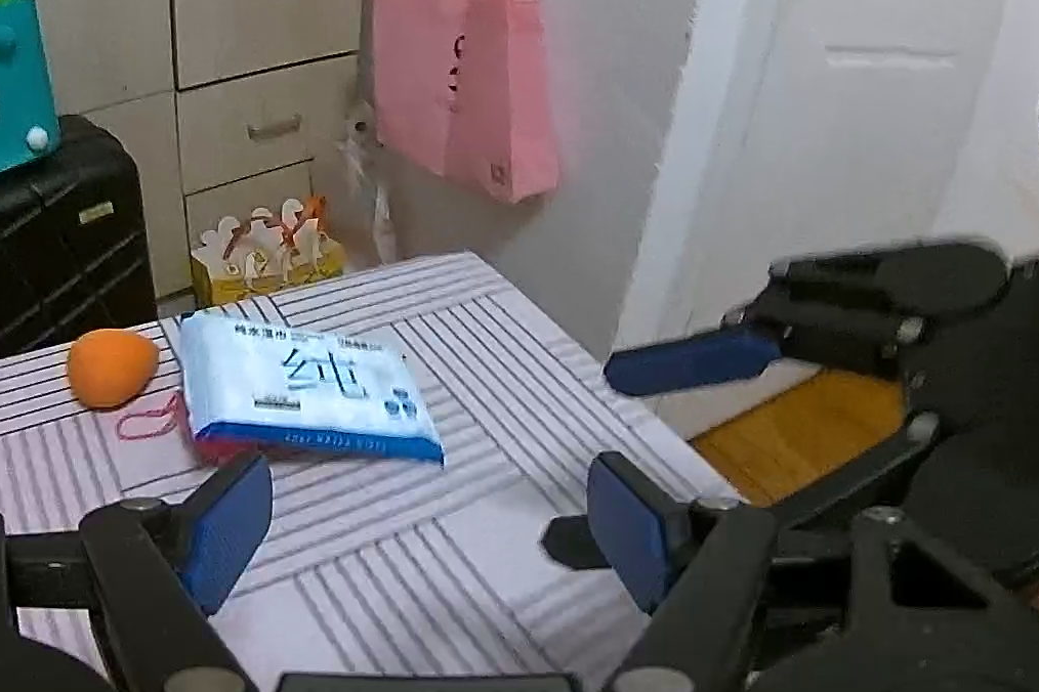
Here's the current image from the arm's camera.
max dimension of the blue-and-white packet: 116mm.
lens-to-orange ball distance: 359mm.
